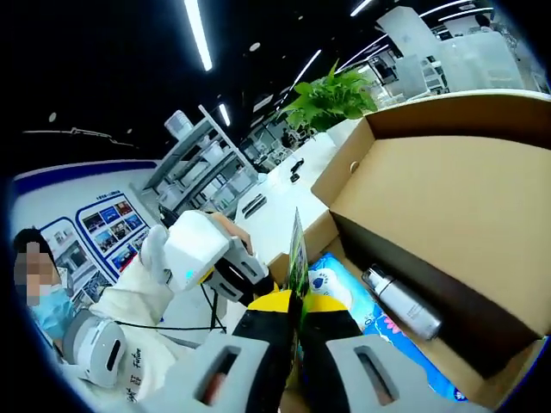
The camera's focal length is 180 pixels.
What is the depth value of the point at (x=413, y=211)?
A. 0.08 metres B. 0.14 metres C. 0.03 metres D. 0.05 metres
B.
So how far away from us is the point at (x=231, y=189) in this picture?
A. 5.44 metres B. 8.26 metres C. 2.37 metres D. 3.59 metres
C.
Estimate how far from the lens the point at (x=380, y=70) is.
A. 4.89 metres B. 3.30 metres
B.
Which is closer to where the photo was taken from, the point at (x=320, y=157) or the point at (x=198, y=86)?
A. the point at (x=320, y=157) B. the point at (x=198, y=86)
A.
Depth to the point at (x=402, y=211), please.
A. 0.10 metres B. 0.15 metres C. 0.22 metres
B.
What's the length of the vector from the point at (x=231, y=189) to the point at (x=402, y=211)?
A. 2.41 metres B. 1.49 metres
A.
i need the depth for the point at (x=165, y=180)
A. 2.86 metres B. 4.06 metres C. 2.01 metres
A.
